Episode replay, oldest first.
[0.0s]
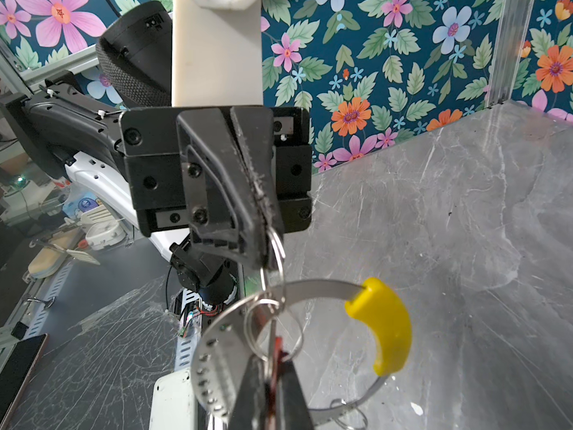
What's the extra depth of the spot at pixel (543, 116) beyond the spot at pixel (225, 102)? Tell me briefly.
48.7 cm behind.

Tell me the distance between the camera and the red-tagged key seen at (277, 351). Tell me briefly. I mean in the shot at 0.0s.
It's roughly 8.8 cm from the lens.

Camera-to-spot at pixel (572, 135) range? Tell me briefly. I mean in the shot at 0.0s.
The spot at pixel (572, 135) sits about 57.2 cm away.

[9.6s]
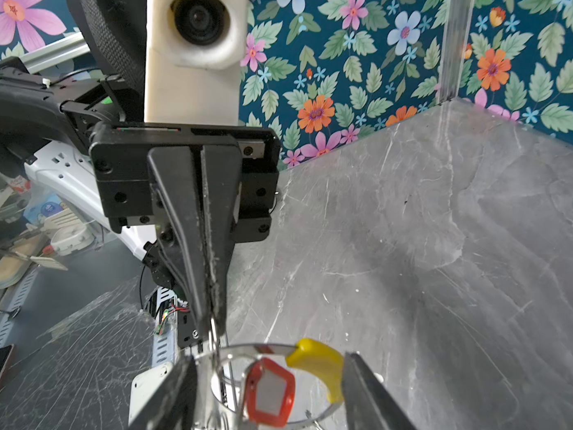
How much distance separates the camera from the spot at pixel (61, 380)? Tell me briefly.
Somewhere near 45.3 cm.

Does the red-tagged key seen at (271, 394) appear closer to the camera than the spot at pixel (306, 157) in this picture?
yep

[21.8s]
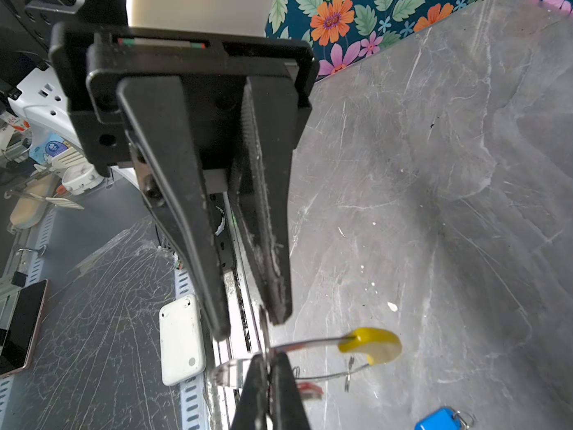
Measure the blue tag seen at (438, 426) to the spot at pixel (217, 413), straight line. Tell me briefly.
Close to 25.9 cm.

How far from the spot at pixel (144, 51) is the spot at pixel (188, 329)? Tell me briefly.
Roughly 38.7 cm.

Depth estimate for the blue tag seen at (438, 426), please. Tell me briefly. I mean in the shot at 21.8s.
I'd say 31.0 cm.

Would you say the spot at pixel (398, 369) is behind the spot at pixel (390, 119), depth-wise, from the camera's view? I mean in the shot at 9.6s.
nope

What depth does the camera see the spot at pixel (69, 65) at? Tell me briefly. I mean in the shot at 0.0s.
49.4 cm, roughly.

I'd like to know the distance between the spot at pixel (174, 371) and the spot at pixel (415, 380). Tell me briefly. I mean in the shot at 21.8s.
roughly 30.8 cm

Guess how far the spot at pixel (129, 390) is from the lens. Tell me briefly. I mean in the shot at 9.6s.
I'd estimate 41.7 cm.

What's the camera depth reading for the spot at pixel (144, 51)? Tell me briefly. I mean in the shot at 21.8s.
Approximately 9.3 cm.

